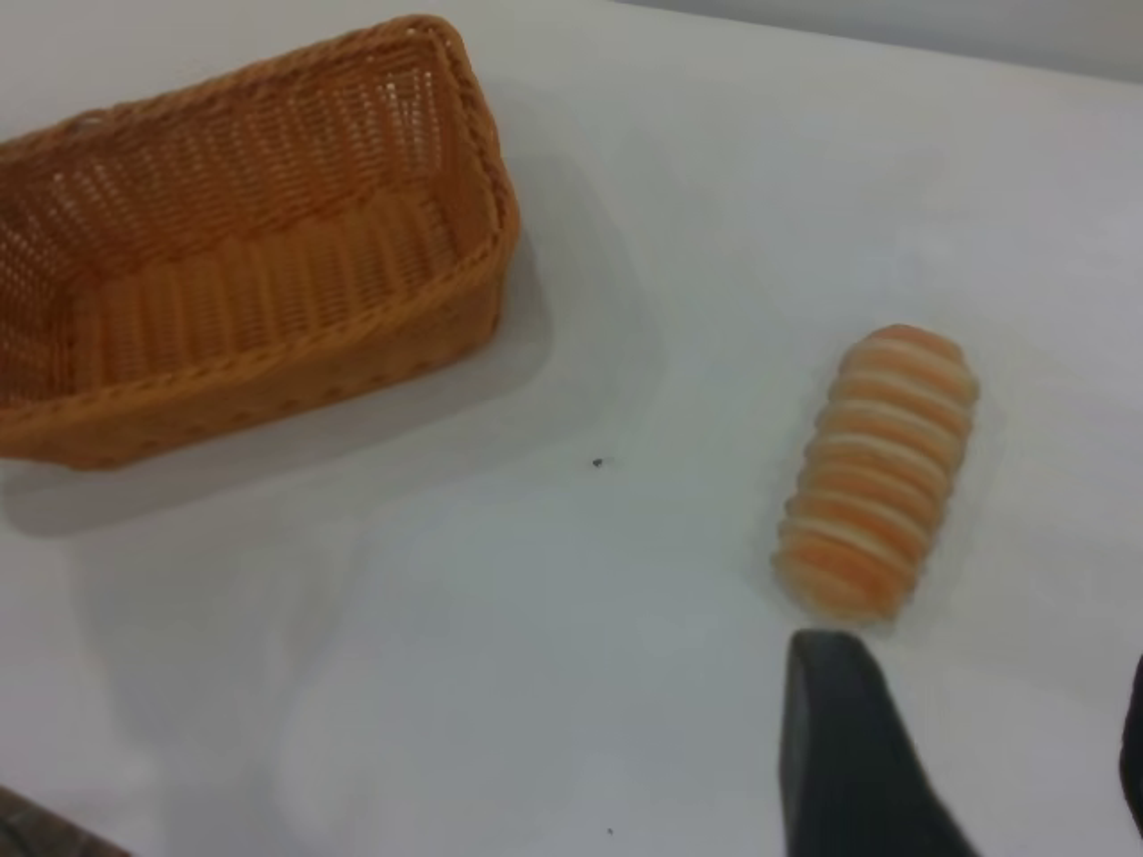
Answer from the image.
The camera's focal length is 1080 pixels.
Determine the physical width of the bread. 2.5 inches, roughly.
